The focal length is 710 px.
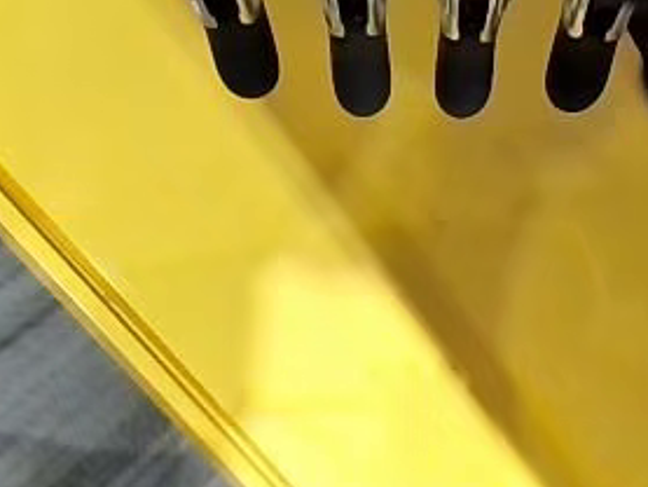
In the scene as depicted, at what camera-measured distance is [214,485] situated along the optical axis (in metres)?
0.609

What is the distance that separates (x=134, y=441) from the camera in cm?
59.5

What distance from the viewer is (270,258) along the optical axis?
42.0 centimetres

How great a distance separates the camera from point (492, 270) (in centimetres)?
47.1

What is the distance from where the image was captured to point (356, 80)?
17.1 cm

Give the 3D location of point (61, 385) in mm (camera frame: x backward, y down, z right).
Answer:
(-585, 109, -196)

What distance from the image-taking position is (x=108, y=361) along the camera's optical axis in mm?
600

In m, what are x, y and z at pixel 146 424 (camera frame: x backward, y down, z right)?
(-0.602, 0.147, -0.140)

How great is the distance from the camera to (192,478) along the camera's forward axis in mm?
604

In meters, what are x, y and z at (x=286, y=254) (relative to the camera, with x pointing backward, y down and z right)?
(-0.424, 0.006, -0.020)

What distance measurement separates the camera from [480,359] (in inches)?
18.13

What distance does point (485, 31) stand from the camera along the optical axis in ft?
0.479
